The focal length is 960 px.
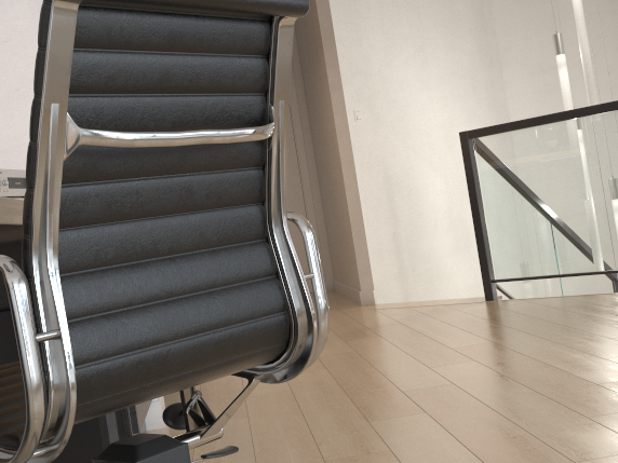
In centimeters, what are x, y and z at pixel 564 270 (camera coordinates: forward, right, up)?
(539, 140, -21)

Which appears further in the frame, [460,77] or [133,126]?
[460,77]

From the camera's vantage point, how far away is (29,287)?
3.84 ft

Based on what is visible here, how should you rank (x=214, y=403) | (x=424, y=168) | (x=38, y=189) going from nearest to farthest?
(x=38, y=189)
(x=214, y=403)
(x=424, y=168)

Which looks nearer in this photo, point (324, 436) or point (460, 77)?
point (324, 436)

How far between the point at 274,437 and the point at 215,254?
5.29ft

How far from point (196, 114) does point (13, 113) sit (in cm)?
212

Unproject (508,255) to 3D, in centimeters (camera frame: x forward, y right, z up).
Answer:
(559, 114, -14)

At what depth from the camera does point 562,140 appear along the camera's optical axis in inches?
209

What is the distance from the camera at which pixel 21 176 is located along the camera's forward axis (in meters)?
2.86

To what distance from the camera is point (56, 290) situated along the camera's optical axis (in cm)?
117

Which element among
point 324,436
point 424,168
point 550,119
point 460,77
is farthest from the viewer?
point 460,77

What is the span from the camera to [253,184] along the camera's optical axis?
1.49m

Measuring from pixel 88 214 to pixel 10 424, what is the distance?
0.30 m

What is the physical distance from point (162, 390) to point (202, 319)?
11 cm

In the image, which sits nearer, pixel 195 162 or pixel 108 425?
pixel 195 162

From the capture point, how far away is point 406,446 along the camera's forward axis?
2.61m

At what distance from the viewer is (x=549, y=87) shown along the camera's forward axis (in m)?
8.18

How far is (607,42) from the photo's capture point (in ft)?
27.0

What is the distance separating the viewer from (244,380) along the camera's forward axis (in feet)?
13.4

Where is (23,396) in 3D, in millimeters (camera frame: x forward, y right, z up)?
(1405, -424, -245)

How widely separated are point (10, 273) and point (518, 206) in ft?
15.3

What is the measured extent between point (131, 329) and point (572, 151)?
4.37 m
